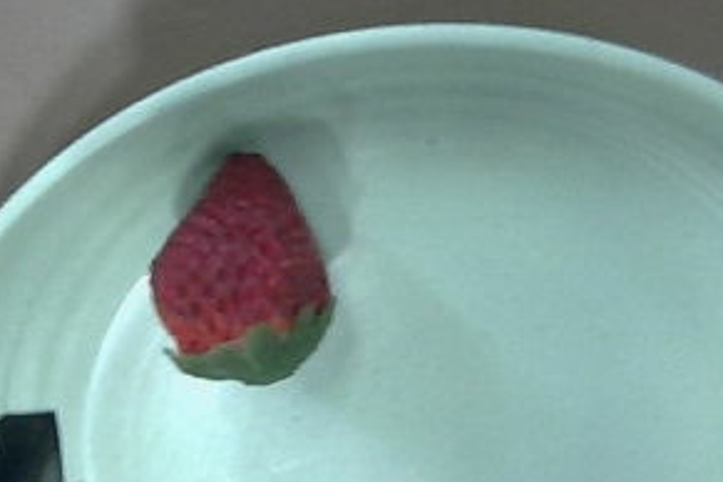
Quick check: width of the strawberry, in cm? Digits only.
2.8
